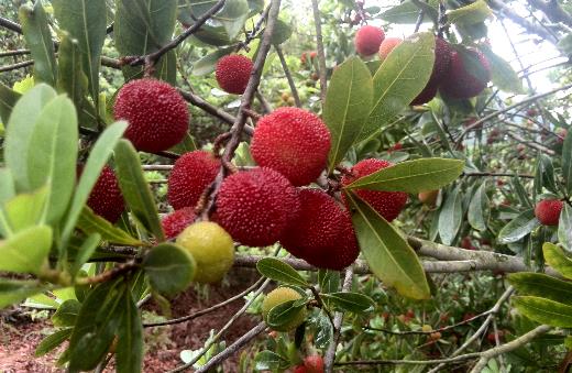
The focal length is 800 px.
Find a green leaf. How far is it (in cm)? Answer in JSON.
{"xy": [54, 154], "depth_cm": 22.0}
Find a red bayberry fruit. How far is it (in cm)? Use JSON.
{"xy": [256, 206], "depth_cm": 26.4}
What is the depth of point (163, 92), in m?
0.29
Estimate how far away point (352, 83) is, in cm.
29.9
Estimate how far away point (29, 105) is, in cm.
23.2
